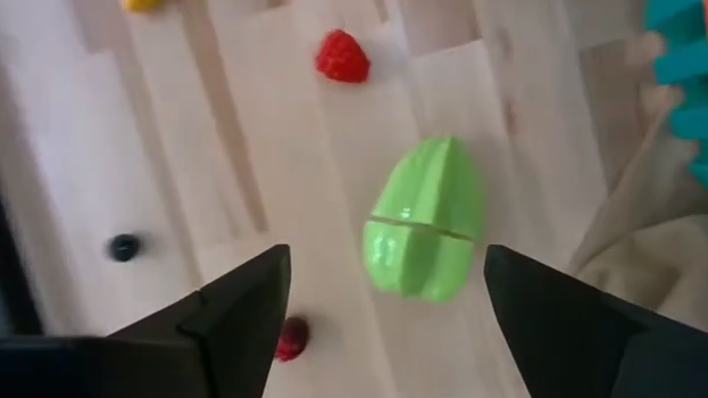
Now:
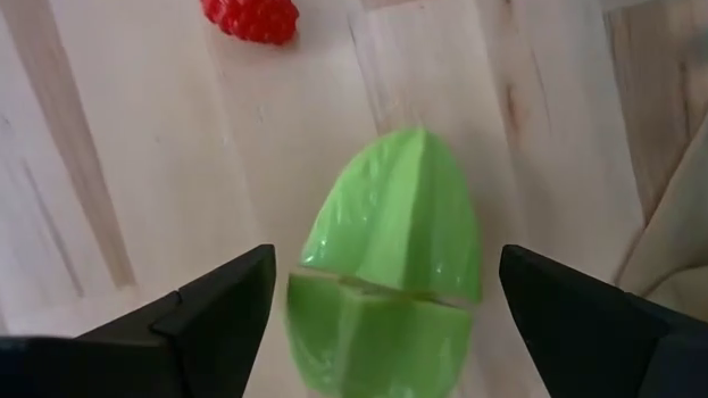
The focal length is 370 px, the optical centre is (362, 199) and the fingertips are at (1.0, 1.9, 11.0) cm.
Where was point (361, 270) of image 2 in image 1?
[410, 218]
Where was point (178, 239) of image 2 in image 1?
[295, 203]
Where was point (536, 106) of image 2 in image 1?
[529, 116]
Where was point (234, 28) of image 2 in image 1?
[330, 74]
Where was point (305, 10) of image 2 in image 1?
[374, 60]
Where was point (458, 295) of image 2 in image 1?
[466, 233]
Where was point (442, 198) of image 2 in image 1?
[457, 176]
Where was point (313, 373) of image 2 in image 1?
[381, 275]
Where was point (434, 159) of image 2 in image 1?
[453, 153]
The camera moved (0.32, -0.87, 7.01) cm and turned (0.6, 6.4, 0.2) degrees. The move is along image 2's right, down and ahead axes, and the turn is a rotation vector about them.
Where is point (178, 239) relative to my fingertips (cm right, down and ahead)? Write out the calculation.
In image 1: (295, 203)
Lens distortion: small
With the camera's turn undone = (295, 203) rotated by (-0.6, -6.4, -0.2) degrees = (251, 207)
Shift in x = 251 - 178 = 73 px
Pixels from centre = 251 - 362 = -111 px
Depth = (focal length * move right - pixels from centre * move ahead) / shift = (370 * 0.32 - (-111) * 7.01) / 73 = (118.4 - (-778.11)) / 73 = 896.51 / 73 = 12.3 cm
Right of the camera = (x - centre x) * depth / focal length = (178 - 362) * 12.3 / 370 = -6.1 cm
Down from the camera = (y - centre y) * depth / focal length = (239 - 199) * 12.3 / 370 = 1.3 cm
Offset = (right, down, depth) - fingertips = (-6.1, 1.3, 12.3) - (1.0, 1.9, 11.0) = (-7.1, -0.6, 1.3) cm
Is that point where the fingertips would close? no
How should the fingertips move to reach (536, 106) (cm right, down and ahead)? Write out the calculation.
In image 1: (529, 116)
Lens distortion: small
With the camera's turn undone = (529, 116) rotated by (-0.6, -6.4, -0.2) degrees = (481, 123)
Shift in x = 481 - 536 = -55 px
Pixels from centre = 481 - 362 = 119 px
Depth = (focal length * move right - pixels from centre * move ahead) / shift = (370 * 0.32 - 119 * 7.01) / (-55) = (118.4 - 834.19) / (-55) = -715.79 / (-55) = 13.0 cm
Right of the camera = (x - centre x) * depth / focal length = (536 - 362) * 13.0 / 370 = 6.1 cm
Down from the camera = (y - centre y) * depth / focal length = (106 - 199) * 13.0 / 370 = -3.3 cm
Offset = (right, down, depth) - fingertips = (6.1, -3.3, 13.0) - (1.0, 1.9, 11.0) = (5.1, -5.2, 2.0) cm
Is that point where the fingertips would close? no
